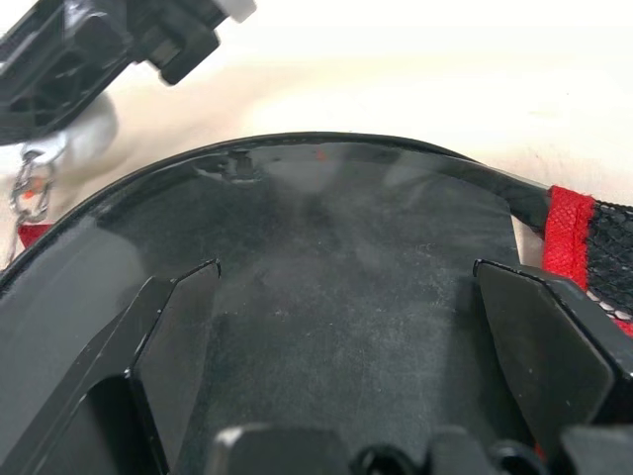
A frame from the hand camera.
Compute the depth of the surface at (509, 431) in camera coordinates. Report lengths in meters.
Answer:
About 0.084 meters
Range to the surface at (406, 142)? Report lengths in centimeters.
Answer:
About 14.2 centimeters
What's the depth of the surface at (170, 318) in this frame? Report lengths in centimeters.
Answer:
About 7.1 centimeters
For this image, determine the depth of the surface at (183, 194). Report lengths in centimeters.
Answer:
About 13.9 centimeters
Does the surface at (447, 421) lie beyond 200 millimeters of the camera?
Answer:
No
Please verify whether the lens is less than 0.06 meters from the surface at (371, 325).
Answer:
No
